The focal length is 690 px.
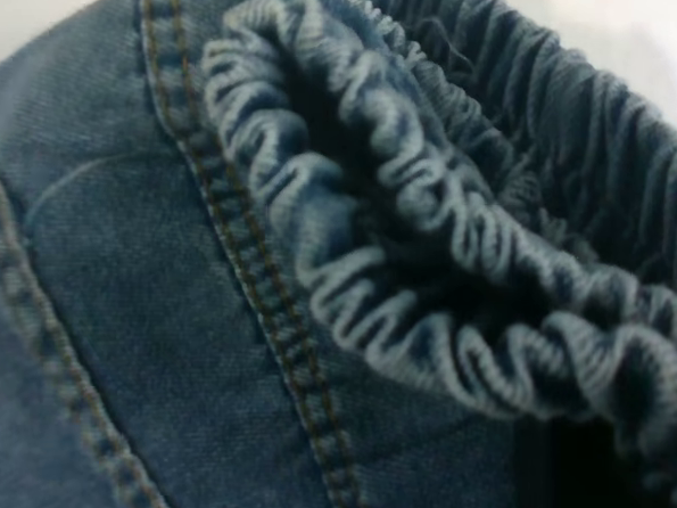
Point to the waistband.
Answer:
(430,270)

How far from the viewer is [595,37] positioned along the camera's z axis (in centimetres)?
44.1

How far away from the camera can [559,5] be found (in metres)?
0.434

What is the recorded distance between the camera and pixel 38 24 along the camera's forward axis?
1.018ft

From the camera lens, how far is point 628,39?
452 millimetres

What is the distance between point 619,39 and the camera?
44.9 cm
